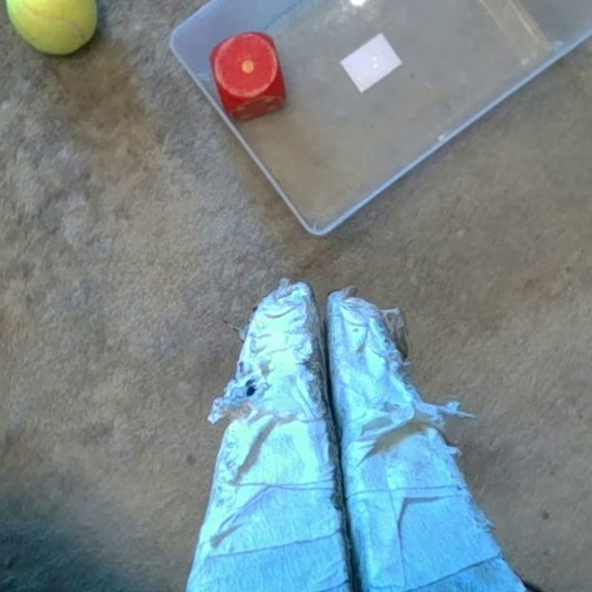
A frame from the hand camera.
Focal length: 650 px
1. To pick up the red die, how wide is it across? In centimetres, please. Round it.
5 centimetres
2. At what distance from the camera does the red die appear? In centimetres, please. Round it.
48 centimetres
